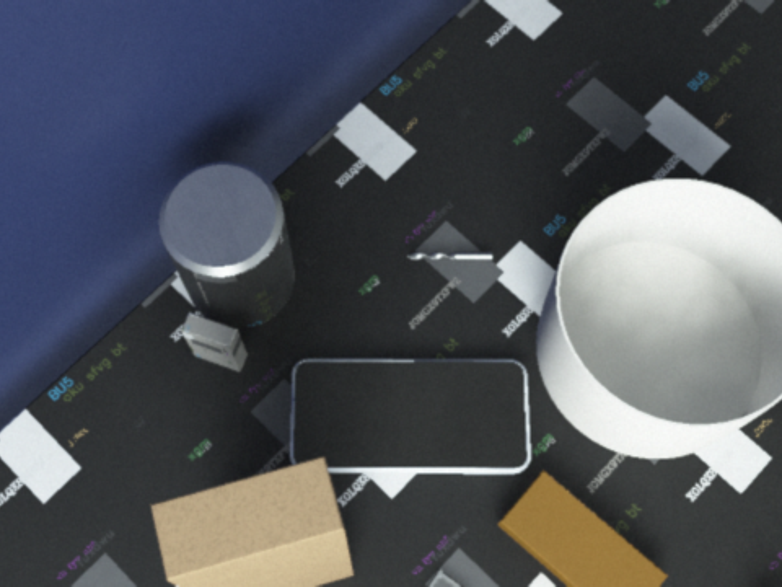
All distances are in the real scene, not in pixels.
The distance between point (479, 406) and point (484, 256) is 10.6 cm.
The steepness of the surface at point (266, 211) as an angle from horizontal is 1°.
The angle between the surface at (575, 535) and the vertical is 90°.
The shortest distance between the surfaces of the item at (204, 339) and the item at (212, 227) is 1.2 cm.
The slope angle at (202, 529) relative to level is 0°.
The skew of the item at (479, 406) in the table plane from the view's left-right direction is 0°.
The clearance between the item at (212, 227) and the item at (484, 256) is 7.8 cm.
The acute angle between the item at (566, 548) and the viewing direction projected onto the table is 51°.
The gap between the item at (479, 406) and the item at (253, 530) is 3.1 cm.
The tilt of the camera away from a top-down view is 19°.
